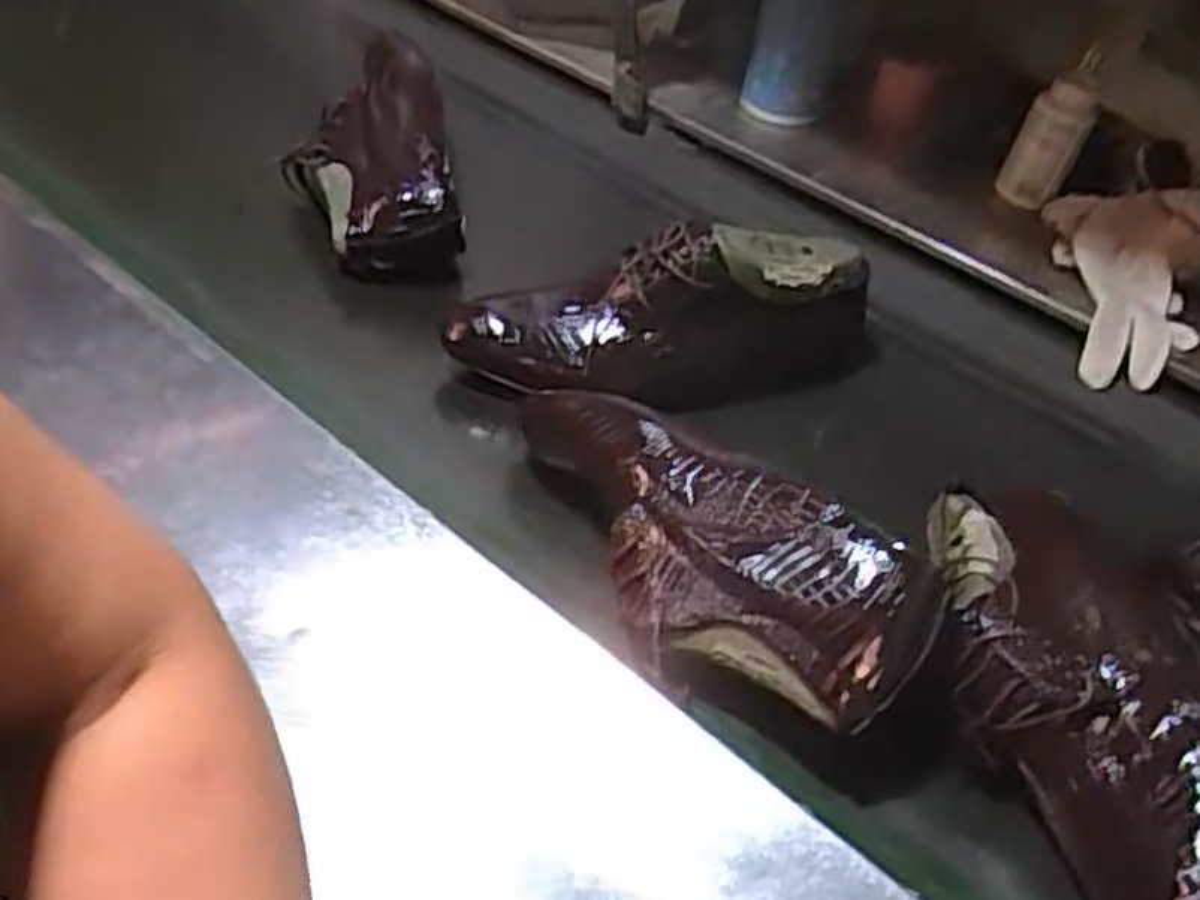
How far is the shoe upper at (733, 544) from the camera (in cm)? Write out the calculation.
Edges: (522, 429), (939, 635)
Actual size ≈ 24.2 cm
Size in the image = sqrt((939 - 522)^2 + (635 - 429)^2) = 465 px
Focal length ≈ 1090 px
Depth = focal length * actual size / size in the image = 1090 * 24.2 / 465 = 56.7 cm
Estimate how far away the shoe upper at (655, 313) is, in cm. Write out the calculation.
Edges: (462, 365), (868, 264)
Actual size ≈ 27.8 cm
Size in the image = sqrt((868 - 462)^2 + (365 - 264)^2) = 418 px
Depth = focal length * actual size / size in the image = 1090 * 27.8 / 418 = 72.5 cm
